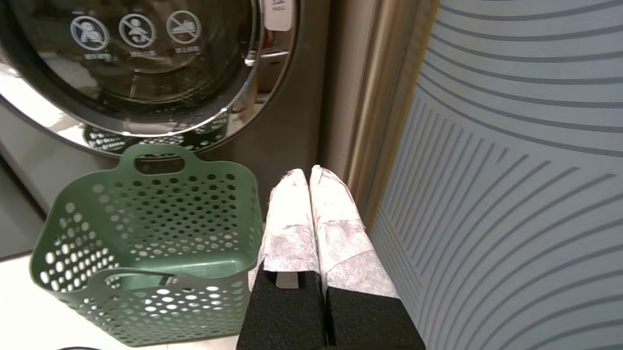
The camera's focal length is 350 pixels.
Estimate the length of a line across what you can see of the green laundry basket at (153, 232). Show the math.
Physical span ≈ 40.3 cm
Edges: (121, 341), (180, 147)
Apparent span = sqrt((180 - 121)^2 + (341 - 147)^2) = 203 px
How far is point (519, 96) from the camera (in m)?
0.222
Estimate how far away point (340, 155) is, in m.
0.844
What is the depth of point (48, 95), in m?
0.586
